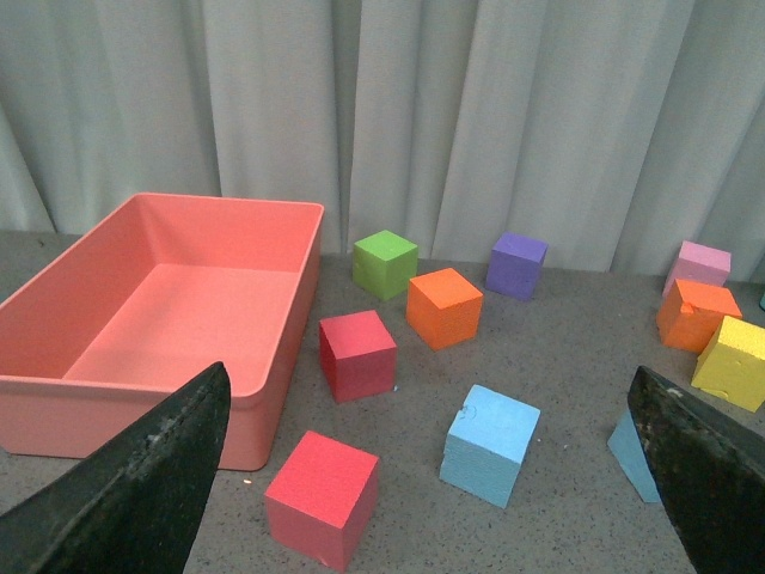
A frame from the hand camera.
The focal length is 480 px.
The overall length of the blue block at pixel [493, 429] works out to eight centimetres.
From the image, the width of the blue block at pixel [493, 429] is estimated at six centimetres.
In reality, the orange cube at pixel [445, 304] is nine centimetres wide.
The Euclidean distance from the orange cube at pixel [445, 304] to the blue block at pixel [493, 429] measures seventeen centimetres.
